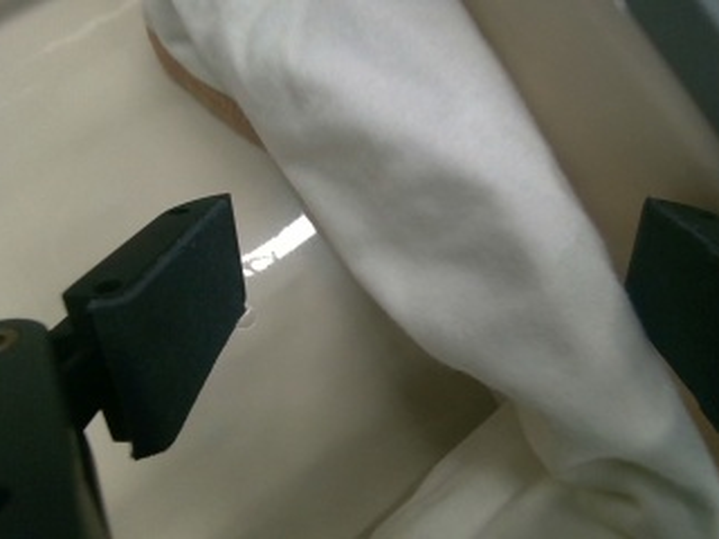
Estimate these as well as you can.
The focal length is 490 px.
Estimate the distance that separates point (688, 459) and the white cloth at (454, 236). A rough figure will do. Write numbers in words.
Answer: Five centimetres
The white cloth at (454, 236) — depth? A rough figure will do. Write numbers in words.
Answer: Nine centimetres
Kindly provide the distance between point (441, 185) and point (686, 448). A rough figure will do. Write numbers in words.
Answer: Six centimetres
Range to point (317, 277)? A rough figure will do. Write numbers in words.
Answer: Sixteen centimetres
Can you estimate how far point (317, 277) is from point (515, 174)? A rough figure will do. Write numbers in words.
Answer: Eight centimetres
